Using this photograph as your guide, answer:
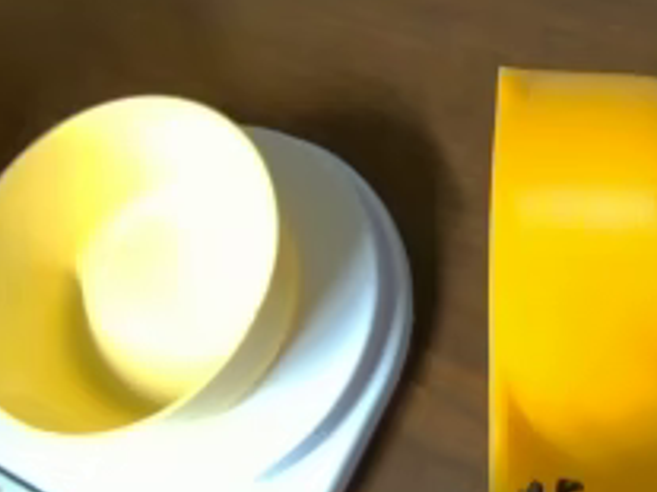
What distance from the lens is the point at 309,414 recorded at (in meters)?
0.356

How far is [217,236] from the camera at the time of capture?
1.247 feet

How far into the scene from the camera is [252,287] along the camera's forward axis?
33.0cm

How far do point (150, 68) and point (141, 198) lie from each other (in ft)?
0.364

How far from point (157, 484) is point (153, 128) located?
0.412 ft

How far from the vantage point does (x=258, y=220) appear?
34.3 centimetres

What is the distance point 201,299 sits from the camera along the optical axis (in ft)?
1.238

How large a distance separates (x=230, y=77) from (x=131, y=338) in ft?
0.456

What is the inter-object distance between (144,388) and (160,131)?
0.296 ft

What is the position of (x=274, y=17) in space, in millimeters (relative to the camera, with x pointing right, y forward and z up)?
(-23, 474, 104)

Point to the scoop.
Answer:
[626,338]

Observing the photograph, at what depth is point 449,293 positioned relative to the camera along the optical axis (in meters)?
0.393

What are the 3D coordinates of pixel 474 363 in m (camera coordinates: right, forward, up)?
(0.055, 0.380, -0.044)

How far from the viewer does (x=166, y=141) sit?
1.224ft

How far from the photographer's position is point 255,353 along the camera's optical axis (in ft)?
1.107
